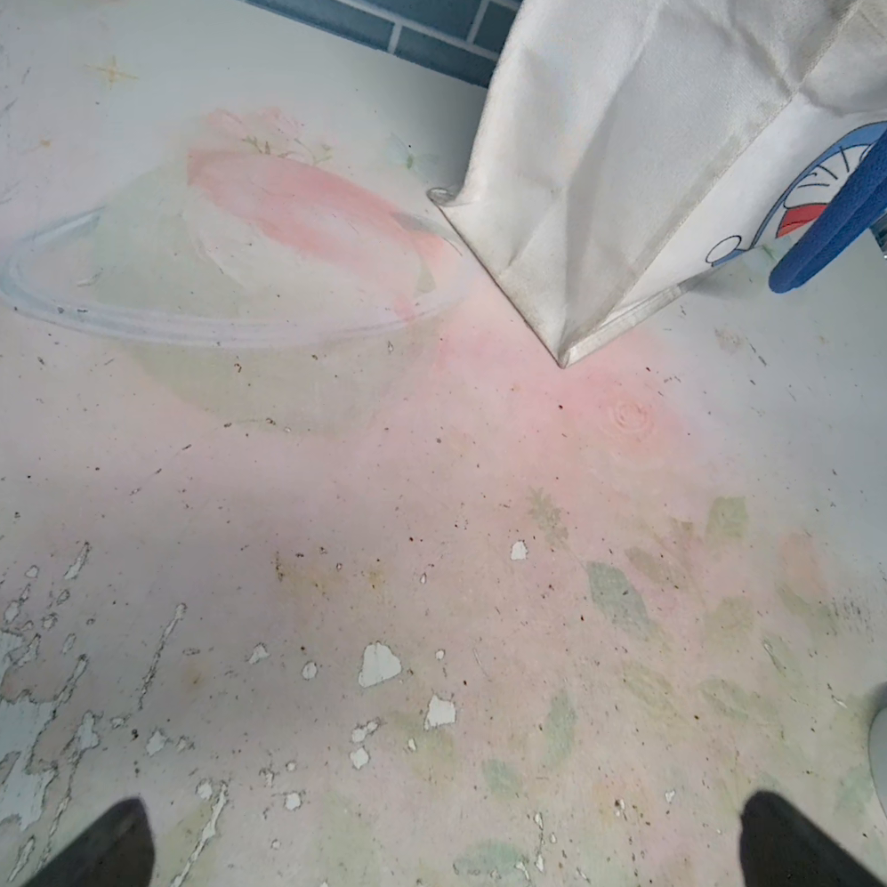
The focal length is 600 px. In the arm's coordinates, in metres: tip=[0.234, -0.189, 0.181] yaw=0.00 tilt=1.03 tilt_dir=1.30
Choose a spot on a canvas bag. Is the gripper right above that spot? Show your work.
Canvas bag: at (729, 35)
Where the gripper would land: (266, 812)
Error right in the picture ≈ 0.141 m
Error up in the picture ≈ 0.296 m
Picture right, in the arm's axes = (cos(yaw), sin(yaw)) = (cos(0.00), sin(0.00)) = (1.000, 0.000)
Picture up, in the arm's axes = (-sin(yaw), cos(yaw)) = (0.000, 1.000)
Move = error right × picture right + error up × picture up = 0.141 × (1.000, 0.000) + 0.296 × (0.000, 1.000) = (0.141, 0.296) m
Target = tip + move = (0.234, -0.189) + (0.141, 0.296) = (0.375, 0.107) m
Length of the move = √(0.141² + 0.296²) = 0.328 m
Lined up (within 0.02 m)? 0.328 ≥ 0.02, so no
